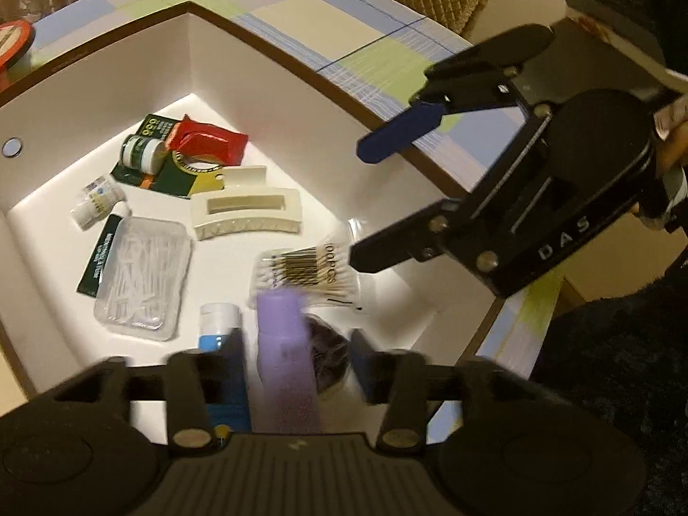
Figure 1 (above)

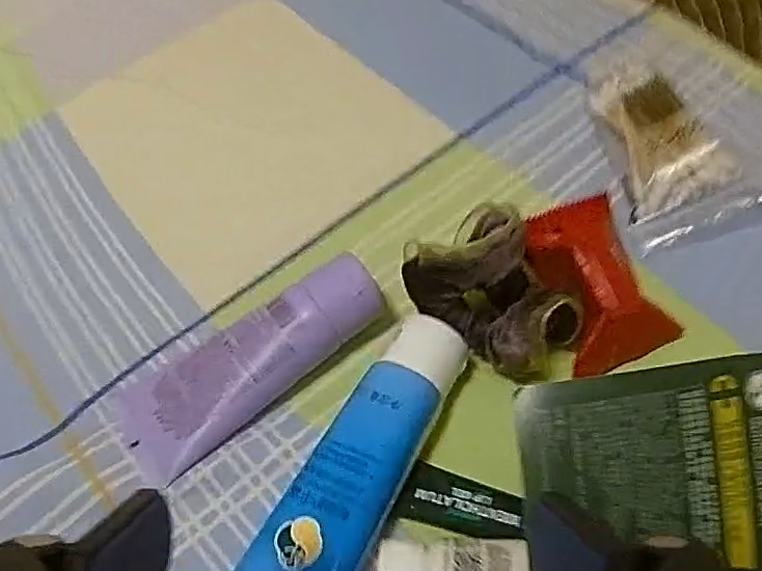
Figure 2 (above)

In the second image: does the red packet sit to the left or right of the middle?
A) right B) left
A) right
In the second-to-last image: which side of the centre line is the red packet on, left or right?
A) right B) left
B) left
